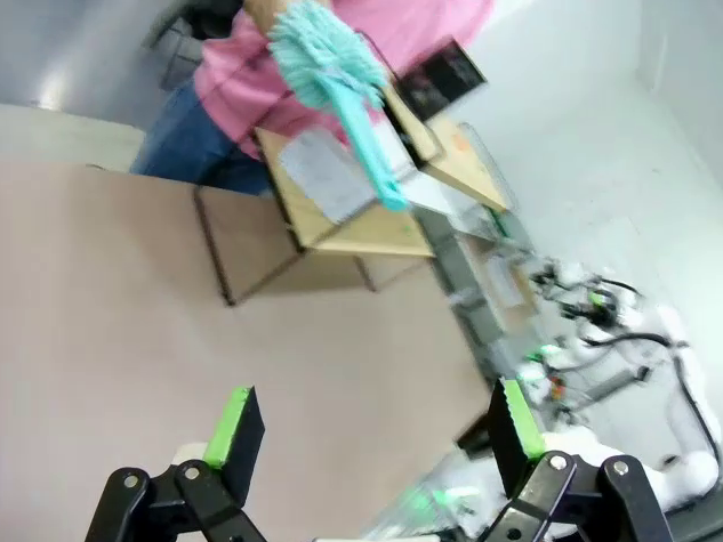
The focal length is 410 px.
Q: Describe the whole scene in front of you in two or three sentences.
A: My two gripper fingers, black with bright green pads, reach over a wide pinkish-beige tabletop. Beyond them is a small wooden rack with a dark metal frame, with a fluffy turquoise duster in front of it and someone in a pink top and blue jeans behind. On the right, white robotic equipment with black cables stands near a pale wall.
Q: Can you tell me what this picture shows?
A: It shows a tilted view over a table with a small wood-and-metal shelf, a turquoise duster, a person in a pink top behind it, and two black gripper fingers with green pads in the foreground.
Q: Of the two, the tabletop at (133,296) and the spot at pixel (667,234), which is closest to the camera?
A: The tabletop at (133,296).
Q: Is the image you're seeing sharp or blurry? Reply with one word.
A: Blurry
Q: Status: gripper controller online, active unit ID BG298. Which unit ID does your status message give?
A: The unit ID is BG298.
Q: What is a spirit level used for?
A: A spirit level is used to check whether a surface is perfectly horizontal or vertical.
